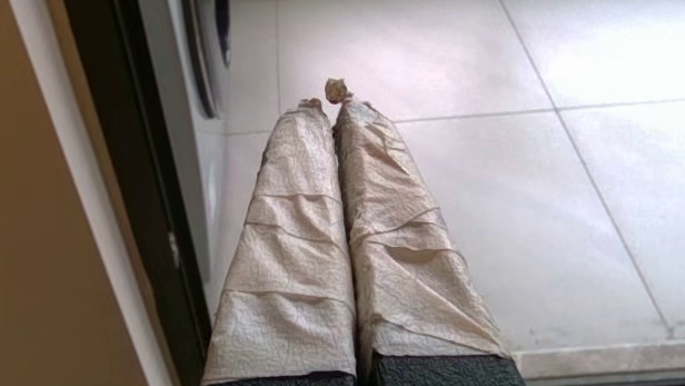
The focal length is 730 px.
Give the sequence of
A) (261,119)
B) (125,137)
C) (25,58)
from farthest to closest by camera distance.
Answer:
(261,119)
(125,137)
(25,58)

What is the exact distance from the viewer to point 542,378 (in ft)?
3.74

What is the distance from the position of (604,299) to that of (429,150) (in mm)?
438

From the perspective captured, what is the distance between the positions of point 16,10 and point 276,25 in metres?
1.38

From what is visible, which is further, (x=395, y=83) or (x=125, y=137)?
(x=395, y=83)

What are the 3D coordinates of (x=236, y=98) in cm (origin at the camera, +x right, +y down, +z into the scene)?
(-24.7, -21.8, 162.3)

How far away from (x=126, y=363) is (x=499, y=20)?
1.33 metres

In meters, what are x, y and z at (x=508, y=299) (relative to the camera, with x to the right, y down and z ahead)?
(0.270, 0.175, 1.229)

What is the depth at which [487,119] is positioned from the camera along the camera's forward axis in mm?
1533

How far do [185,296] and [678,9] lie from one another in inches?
57.91

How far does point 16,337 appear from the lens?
71.7 centimetres

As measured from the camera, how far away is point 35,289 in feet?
2.19

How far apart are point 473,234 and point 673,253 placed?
0.34m

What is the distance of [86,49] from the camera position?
583 millimetres

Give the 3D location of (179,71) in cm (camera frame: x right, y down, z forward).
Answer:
(-22.8, -16.9, 97.4)

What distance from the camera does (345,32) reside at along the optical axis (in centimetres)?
177.2

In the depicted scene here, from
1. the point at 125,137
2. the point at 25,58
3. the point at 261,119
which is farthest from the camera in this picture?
the point at 261,119

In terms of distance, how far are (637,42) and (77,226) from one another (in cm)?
146.4

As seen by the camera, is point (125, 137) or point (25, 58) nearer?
point (25, 58)

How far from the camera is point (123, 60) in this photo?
23.50 inches

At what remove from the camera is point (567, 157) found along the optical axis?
145.1 cm

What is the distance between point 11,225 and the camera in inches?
23.72
